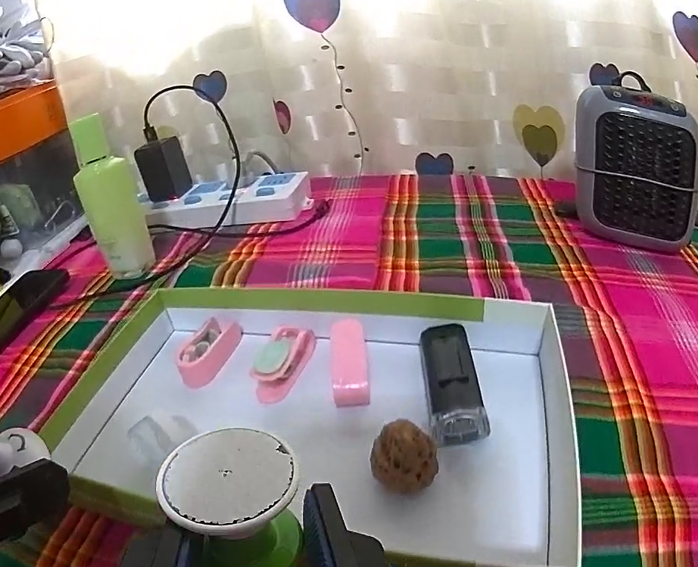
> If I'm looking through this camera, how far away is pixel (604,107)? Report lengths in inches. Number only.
12.4
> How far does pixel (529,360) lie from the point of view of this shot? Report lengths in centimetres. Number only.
24.6
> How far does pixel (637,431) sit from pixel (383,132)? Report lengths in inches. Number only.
16.8
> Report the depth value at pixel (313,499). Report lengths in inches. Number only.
4.1
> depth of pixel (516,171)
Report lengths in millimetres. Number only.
538
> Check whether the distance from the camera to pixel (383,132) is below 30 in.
yes
